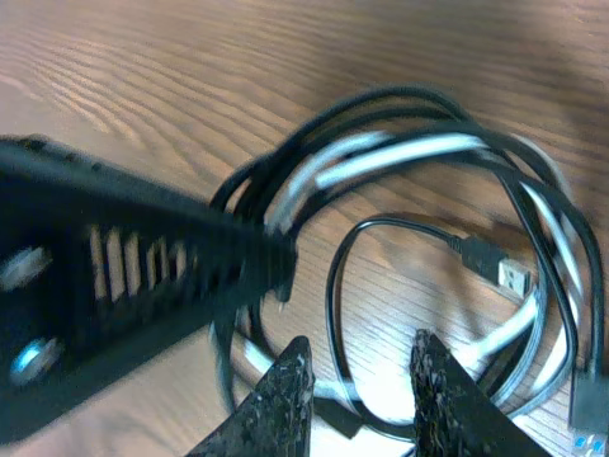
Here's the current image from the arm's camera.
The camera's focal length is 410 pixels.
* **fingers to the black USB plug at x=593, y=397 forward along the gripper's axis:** 5 cm.
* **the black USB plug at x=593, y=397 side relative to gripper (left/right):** Right.
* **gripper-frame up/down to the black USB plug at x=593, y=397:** 6 cm down.
